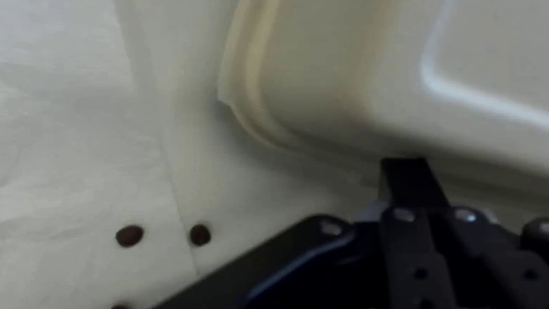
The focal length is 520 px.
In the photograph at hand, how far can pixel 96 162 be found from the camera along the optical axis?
19.5 cm

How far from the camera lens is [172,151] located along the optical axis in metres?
0.201

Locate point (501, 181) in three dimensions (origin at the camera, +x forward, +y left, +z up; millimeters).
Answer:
(177, -79, -9)

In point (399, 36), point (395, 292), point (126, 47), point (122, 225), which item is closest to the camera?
point (395, 292)

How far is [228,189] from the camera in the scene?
212 millimetres

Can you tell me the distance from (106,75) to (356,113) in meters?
0.094

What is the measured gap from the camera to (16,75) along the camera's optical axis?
0.582 ft

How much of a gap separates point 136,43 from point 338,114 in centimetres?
8.1

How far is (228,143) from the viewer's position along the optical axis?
205mm

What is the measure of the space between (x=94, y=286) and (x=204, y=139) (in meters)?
0.074

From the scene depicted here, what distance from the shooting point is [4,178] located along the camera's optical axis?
0.189m

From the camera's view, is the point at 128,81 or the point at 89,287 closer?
the point at 128,81

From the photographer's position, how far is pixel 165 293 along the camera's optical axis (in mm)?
224

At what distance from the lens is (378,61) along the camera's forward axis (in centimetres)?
13.3

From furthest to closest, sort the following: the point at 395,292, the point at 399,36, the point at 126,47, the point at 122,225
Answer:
the point at 122,225
the point at 126,47
the point at 399,36
the point at 395,292

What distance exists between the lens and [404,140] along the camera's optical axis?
0.146 meters

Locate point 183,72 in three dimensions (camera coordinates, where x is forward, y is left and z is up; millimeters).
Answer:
(190, 33, 30)

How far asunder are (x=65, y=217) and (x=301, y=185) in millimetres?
91

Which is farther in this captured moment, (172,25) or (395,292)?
(172,25)

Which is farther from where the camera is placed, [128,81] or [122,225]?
[122,225]

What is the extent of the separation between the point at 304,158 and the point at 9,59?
0.364ft

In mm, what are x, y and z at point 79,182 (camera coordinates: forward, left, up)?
(197, 71, -10)

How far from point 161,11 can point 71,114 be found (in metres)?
0.048
